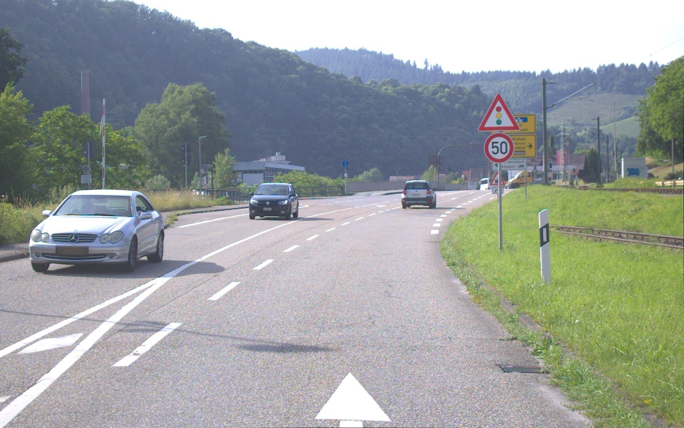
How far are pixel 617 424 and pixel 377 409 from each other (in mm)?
1534

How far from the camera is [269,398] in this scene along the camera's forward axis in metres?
8.28

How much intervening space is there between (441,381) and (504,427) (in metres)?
1.69

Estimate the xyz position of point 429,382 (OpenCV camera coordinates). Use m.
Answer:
(0.67, 1.29, 9.17)

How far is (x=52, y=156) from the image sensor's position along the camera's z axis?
7578 cm

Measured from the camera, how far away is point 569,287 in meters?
14.2

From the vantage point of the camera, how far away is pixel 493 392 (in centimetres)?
871

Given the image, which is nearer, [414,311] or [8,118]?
[414,311]

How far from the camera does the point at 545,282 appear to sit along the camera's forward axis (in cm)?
1511

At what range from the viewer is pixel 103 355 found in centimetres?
1007

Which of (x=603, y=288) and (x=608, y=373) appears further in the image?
(x=603, y=288)

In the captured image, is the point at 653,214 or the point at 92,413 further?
the point at 653,214

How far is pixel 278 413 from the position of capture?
25.5ft

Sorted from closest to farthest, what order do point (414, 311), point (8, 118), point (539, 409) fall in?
point (539, 409) → point (414, 311) → point (8, 118)

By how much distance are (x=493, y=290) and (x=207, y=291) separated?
3.84 m

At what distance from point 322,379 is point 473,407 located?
1435 millimetres

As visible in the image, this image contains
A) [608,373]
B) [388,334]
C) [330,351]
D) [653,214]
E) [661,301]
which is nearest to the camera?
[608,373]

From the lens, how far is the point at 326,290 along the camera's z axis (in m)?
16.5

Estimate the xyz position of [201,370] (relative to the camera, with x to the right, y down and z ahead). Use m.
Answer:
(-1.08, 1.24, 9.53)

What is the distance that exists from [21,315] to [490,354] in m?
5.31

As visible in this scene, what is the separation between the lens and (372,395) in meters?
8.53

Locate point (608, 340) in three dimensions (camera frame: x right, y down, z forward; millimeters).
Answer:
(2188, 1055, 9940)

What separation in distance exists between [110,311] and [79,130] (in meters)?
67.0
